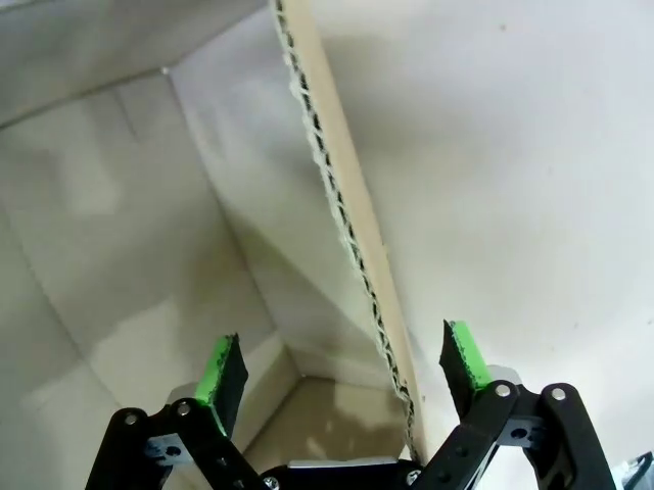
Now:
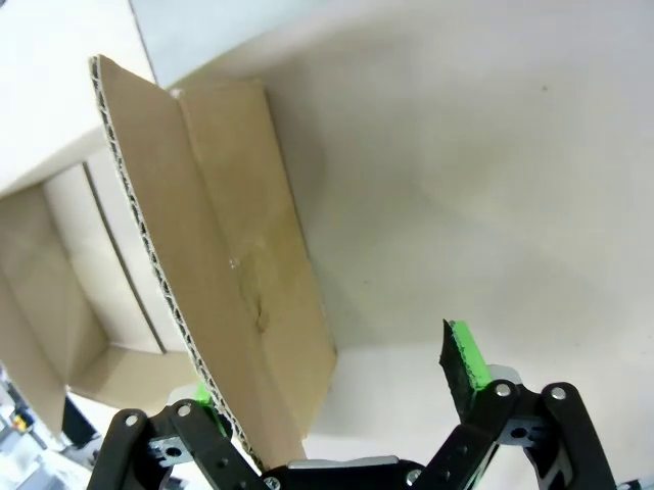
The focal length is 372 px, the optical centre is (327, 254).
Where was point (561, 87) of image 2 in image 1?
[522, 21]
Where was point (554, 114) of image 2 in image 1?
[518, 55]
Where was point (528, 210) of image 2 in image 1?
[502, 175]
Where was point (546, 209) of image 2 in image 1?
[523, 171]
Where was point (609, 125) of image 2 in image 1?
[585, 62]
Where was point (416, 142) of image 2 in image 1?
[352, 109]
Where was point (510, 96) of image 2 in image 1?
[462, 38]
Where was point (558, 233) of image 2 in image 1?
[541, 198]
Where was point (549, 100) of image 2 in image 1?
[510, 38]
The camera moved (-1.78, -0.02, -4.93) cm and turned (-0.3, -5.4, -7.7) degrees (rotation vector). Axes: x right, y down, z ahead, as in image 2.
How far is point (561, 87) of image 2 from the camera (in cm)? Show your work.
Same point in image 1: (522, 21)
Lens distortion: too large to triangulate
Depth by eye ~ 18.3 cm
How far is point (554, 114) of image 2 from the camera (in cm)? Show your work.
Same point in image 1: (518, 55)
Lens distortion: too large to triangulate
Depth by eye ~ 19.3 cm
